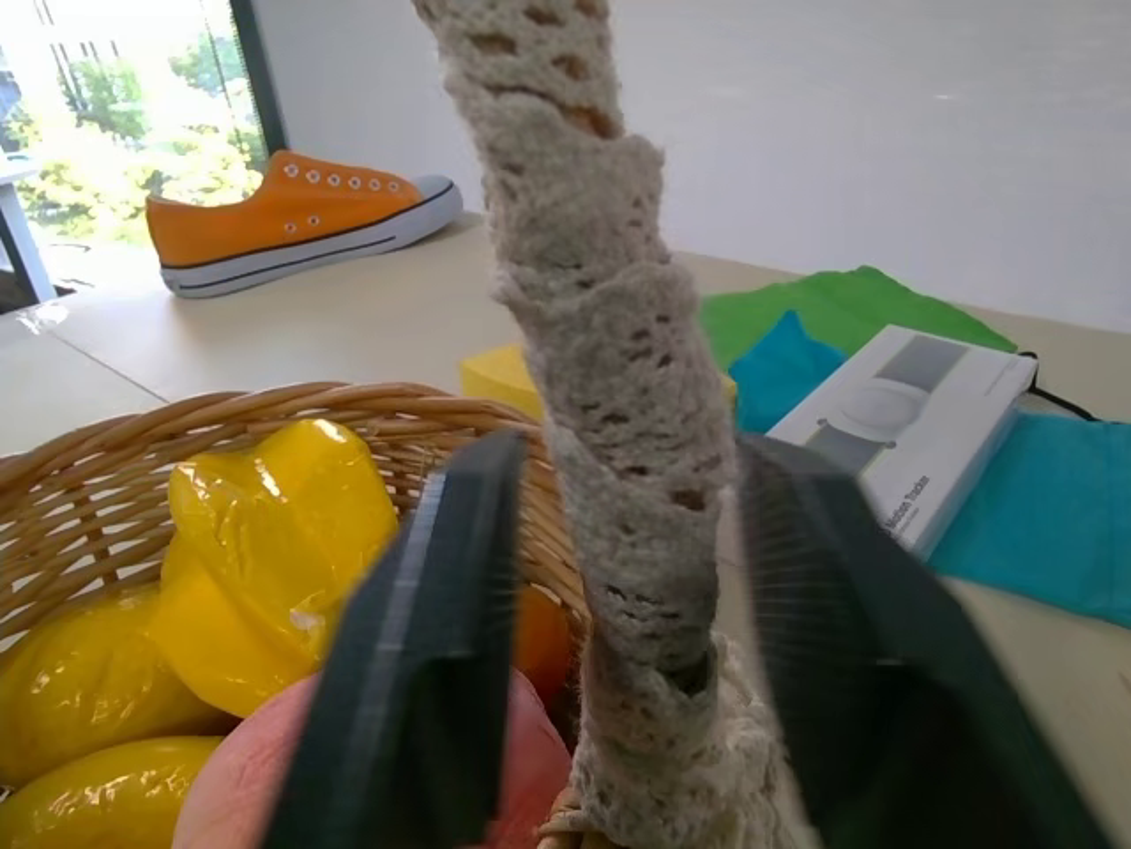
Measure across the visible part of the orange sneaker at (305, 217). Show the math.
Real size: about 10.0 cm
Endpoints: (289, 153), (318, 264)
Size in pixels = sqrt((318 - 289)^2 + (264 - 153)^2) = 115 px
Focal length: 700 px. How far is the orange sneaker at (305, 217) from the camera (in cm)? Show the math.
Depth = focal length * real size / size in pixels = 700 * 10.0 / 115 = 60.9 cm
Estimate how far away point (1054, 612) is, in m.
0.237
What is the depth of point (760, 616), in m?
0.079
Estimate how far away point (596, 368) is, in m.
0.071
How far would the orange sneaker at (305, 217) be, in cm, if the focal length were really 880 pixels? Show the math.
Depth = focal length * real size / size in pixels = 880 * 10.0 / 115 = 76.5 cm
